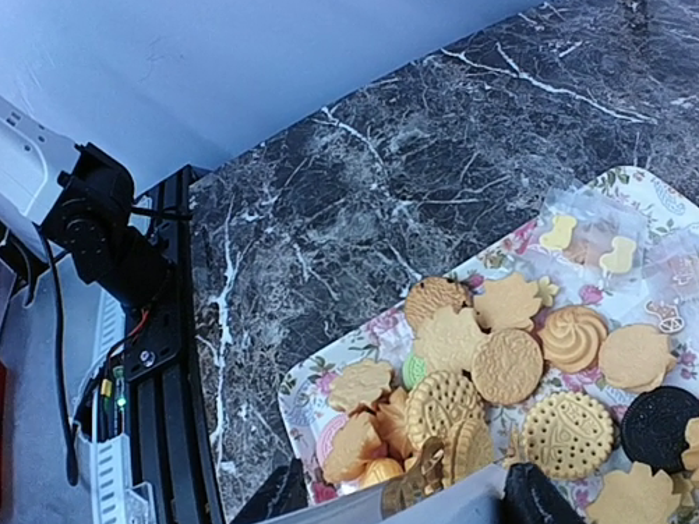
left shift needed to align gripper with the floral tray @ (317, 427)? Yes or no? Yes.
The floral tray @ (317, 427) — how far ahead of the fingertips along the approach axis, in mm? 137
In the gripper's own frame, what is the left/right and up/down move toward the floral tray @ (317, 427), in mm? 58 left and 140 down
